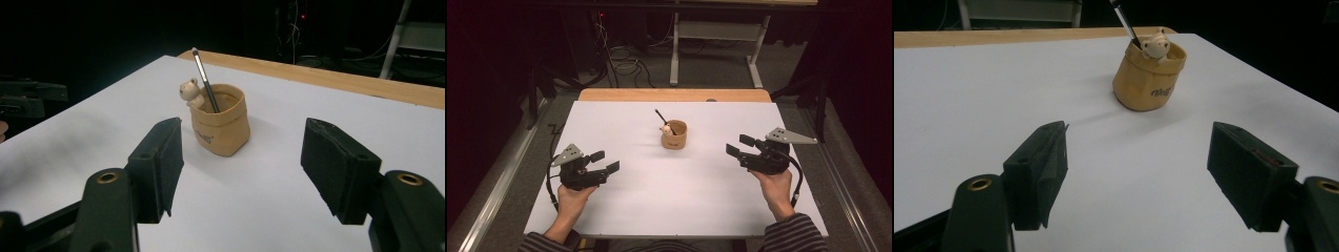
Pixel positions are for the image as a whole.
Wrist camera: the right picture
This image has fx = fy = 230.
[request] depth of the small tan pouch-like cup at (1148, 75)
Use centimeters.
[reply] About 27.8 centimeters.
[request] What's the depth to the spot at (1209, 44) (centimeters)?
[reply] About 61.9 centimeters.
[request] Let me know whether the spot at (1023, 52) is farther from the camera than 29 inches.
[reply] No.
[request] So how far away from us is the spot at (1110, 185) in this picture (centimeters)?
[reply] About 21.4 centimeters.
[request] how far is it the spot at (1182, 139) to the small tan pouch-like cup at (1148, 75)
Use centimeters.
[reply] About 9.1 centimeters.
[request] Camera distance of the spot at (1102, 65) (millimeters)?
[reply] About 386 millimeters.
